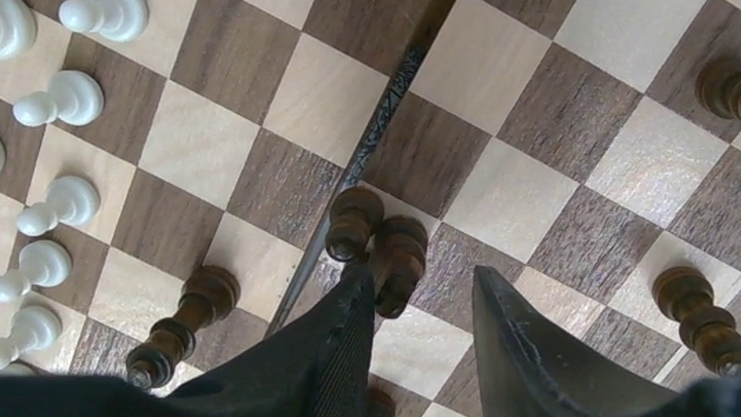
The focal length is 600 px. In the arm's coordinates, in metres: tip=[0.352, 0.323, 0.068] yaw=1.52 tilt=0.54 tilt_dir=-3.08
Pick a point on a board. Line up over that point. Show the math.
Board: pixel (574, 181)
Where the gripper would land: (429, 249)
Error right in the image ≈ 0.041 m
Error up in the image ≈ 0.015 m
Image right, in the arm's axes = (cos(yaw), sin(yaw)) = (cos(1.52), sin(1.52)) = (0.051, 0.999)
Image up, in the arm's axes = (-sin(yaw), cos(yaw)) = (-0.999, 0.051)
Move = error right × image right + error up × image up = 0.041 × (0.051, 0.999) + 0.015 × (-0.999, 0.051) = (-0.013, 0.042) m
Target = tip + move = (0.352, 0.323) + (-0.013, 0.042) = (0.339, 0.365) m
Distance to move = √((-0.013)² + 0.042²) = 0.044 m
Lined up before moving (within 0.02 m)? 0.044 ≥ 0.02, so no
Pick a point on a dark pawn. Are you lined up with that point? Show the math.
Dark pawn: pixel (683, 294)
Where the gripper would land: (429, 249)
Error right in the image ≈ 0.074 m
Error up in the image ≈ -0.016 m
Image right, in the arm's axes = (cos(yaw), sin(yaw)) = (cos(1.52), sin(1.52)) = (0.051, 0.999)
Image up, in the arm's axes = (-sin(yaw), cos(yaw)) = (-0.999, 0.051)
Move = error right × image right + error up × image up = 0.074 × (0.051, 0.999) + (-0.016) × (-0.999, 0.051) = (0.020, 0.073) m
Target = tip + move = (0.352, 0.323) + (0.020, 0.073) = (0.372, 0.396) m
Distance to move = √(0.020² + 0.073²) = 0.076 m
Lined up (within 0.02 m)? 0.076 ≥ 0.02, so no
